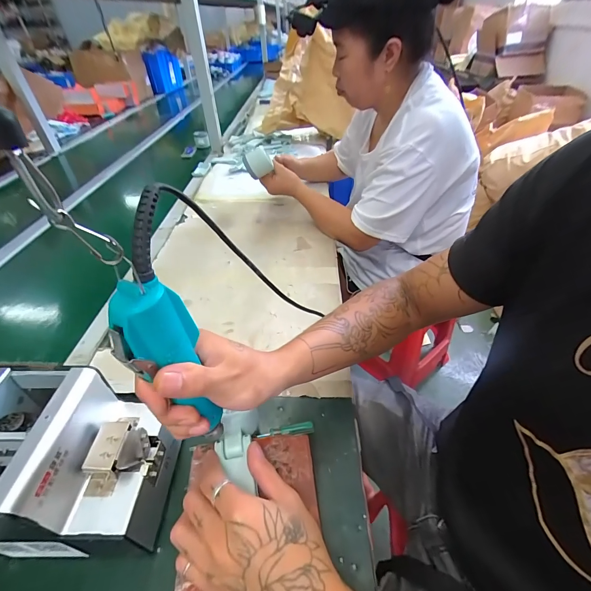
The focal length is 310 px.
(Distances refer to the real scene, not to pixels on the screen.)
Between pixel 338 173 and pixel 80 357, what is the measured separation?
2.871ft

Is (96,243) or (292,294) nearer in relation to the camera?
(96,243)

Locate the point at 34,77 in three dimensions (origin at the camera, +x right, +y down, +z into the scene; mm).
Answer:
(-1265, -1058, 1494)

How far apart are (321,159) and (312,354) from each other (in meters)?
0.785

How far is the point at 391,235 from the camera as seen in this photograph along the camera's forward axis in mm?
709

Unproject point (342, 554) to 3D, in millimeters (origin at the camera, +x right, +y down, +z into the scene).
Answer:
(48, 261, 311)

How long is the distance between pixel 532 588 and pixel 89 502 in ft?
1.351

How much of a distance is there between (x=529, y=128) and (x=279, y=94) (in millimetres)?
1433

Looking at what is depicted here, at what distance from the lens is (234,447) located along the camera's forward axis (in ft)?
1.094

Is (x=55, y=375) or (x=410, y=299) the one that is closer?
(x=55, y=375)

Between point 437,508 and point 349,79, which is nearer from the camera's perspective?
point 437,508

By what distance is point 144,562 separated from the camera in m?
0.308

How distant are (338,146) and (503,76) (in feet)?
6.368

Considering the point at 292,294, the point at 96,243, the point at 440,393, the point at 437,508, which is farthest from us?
the point at 440,393

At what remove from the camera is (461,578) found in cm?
38.4

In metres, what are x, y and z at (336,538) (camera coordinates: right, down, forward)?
(0.043, 0.254, 0.322)

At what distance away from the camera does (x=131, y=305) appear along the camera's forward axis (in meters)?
0.186

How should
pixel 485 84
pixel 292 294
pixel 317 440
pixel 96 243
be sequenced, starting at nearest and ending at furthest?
pixel 96 243 → pixel 317 440 → pixel 292 294 → pixel 485 84

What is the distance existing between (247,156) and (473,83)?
90.68 inches

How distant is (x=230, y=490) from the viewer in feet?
0.858

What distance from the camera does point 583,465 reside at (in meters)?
0.233

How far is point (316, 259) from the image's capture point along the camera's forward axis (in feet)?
2.250

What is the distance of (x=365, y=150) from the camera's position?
810 millimetres
